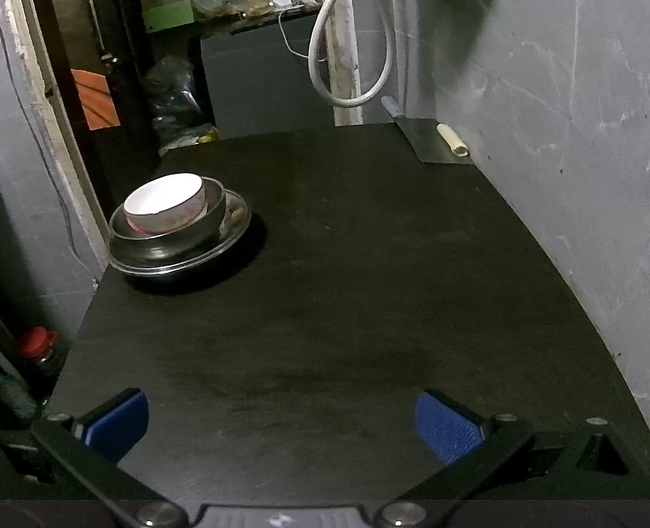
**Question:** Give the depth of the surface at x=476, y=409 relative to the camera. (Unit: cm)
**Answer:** ~26.7 cm

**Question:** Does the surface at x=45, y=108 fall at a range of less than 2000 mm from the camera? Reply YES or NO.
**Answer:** YES

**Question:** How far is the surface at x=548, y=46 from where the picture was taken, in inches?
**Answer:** ~12.8 in

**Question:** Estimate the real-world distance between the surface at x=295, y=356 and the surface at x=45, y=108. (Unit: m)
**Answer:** ~0.937 m

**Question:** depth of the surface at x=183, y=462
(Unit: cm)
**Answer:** ~24.7 cm

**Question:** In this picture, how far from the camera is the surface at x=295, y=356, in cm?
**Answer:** ~31.7 cm

